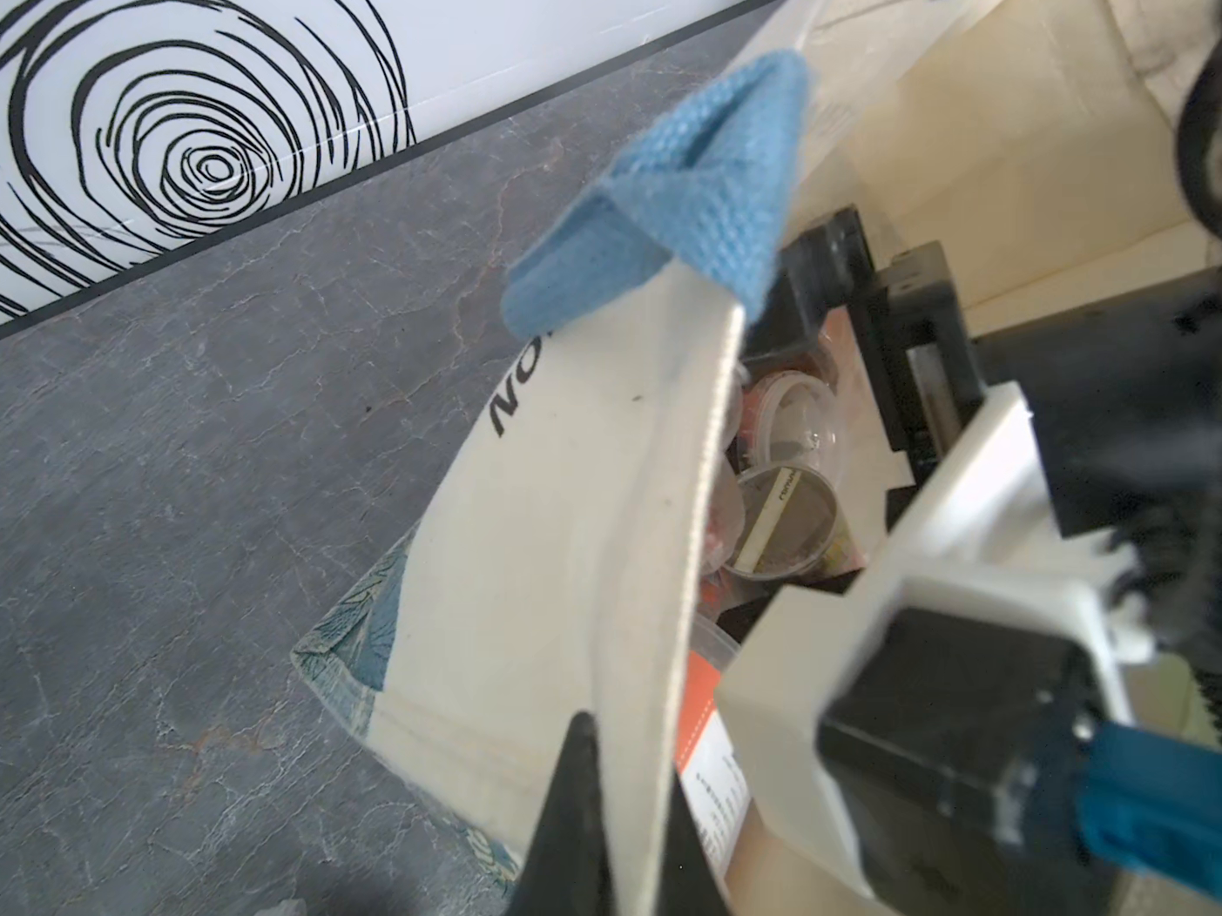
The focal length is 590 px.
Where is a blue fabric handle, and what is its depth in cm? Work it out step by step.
Location: (688, 198)
Endpoints: (616, 156), (765, 298)
Size in the image = sqrt((765 - 616)^2 + (298 - 156)^2) = 206 px
Real size ≈ 2.7 cm
Depth = focal length * real size / size in the image = 590 * 2.7 / 206 = 7.7 cm
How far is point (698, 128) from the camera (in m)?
0.079
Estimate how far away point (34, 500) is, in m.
0.335
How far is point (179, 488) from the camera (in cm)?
34.0
